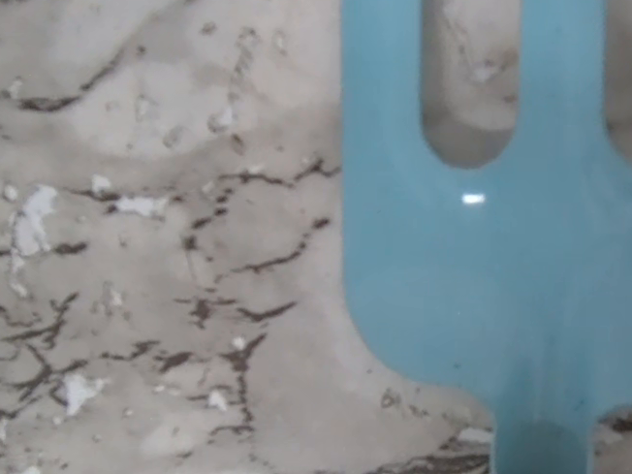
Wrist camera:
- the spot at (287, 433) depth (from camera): 106 mm
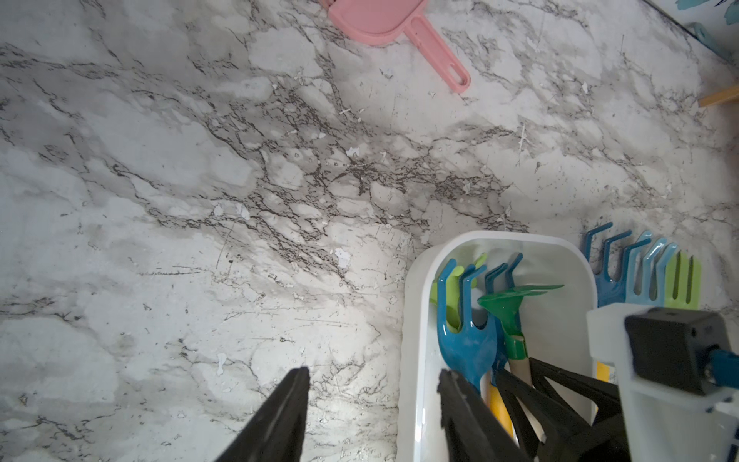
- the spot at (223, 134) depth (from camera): 206 mm
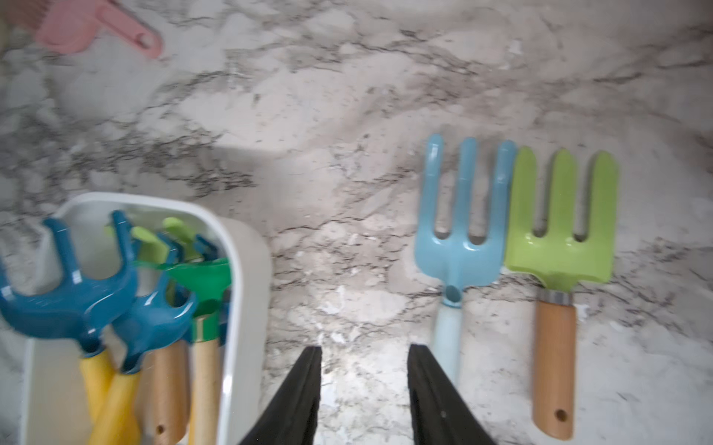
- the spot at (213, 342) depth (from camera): 182 mm
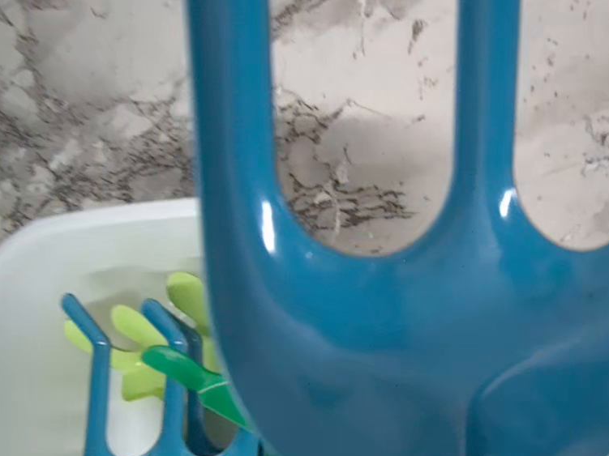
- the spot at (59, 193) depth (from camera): 327 mm
